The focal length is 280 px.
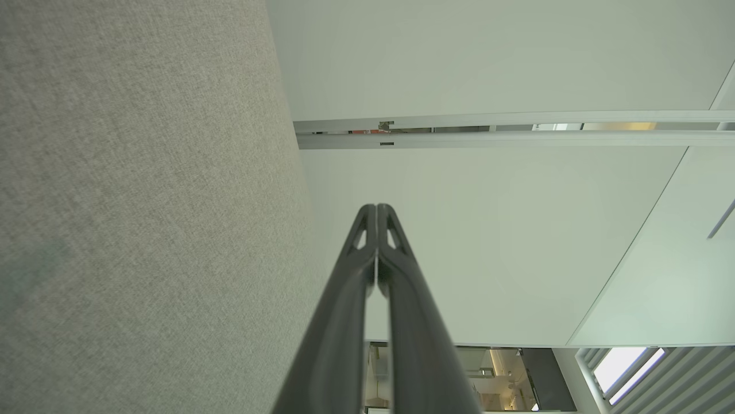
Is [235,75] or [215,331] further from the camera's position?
[235,75]

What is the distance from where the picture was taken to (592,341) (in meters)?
1.175

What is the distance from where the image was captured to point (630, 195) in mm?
771

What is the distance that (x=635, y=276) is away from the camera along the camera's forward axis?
3.102ft

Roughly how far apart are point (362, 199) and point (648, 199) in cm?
83.0

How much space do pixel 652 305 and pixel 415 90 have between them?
1265mm

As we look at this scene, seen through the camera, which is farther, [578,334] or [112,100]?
[578,334]

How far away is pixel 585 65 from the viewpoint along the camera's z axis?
23.69 inches

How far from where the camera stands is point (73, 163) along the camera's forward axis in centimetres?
11.9

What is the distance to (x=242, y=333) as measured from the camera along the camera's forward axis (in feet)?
0.807

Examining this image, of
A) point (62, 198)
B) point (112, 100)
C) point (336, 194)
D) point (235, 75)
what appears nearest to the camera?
point (62, 198)

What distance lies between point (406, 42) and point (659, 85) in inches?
23.78

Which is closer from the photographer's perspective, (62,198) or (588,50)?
(62,198)

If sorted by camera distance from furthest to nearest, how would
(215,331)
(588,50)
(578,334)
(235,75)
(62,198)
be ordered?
(578,334)
(588,50)
(235,75)
(215,331)
(62,198)

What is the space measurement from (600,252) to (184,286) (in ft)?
3.746

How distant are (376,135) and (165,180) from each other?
0.577 metres

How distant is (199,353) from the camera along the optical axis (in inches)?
7.62

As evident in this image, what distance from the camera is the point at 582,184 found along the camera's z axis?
0.758m

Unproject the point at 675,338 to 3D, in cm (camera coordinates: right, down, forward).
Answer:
(135.8, 64.2, 114.3)

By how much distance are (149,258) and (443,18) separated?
63.0 centimetres

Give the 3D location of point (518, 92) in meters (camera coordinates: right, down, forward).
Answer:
(0.345, -0.236, 0.636)

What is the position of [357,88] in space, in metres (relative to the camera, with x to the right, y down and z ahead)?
(-0.026, -0.245, 0.640)

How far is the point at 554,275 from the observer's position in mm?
955
